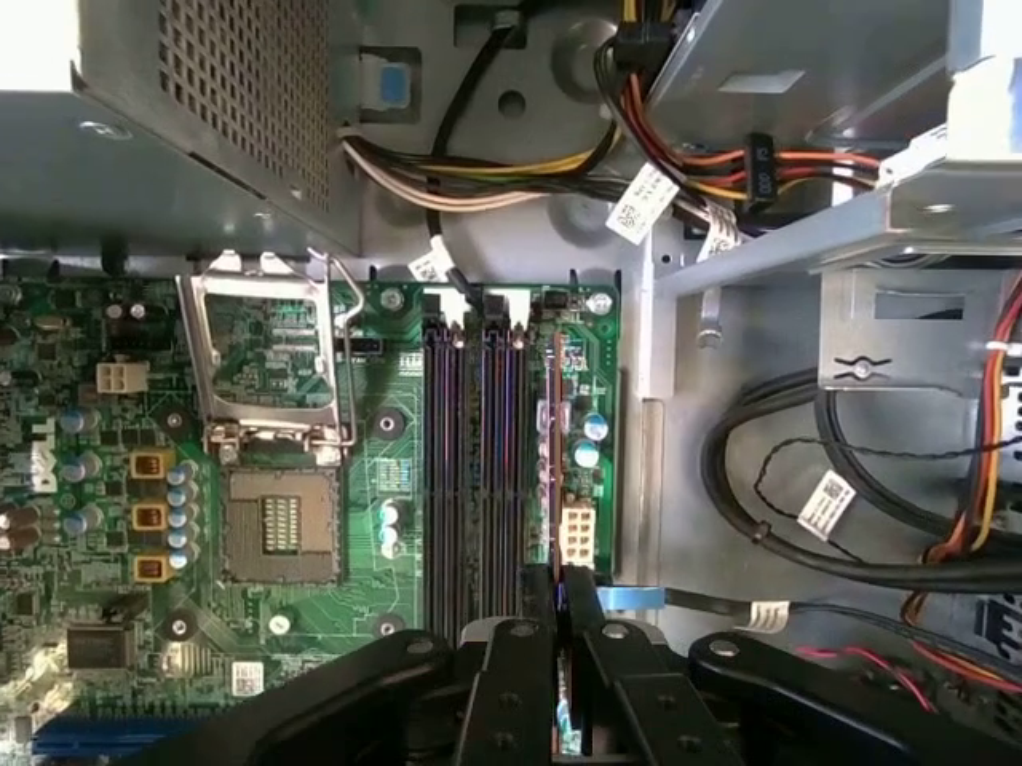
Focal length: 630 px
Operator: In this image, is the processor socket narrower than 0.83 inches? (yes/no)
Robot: no
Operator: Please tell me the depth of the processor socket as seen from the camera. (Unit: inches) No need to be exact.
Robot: 9
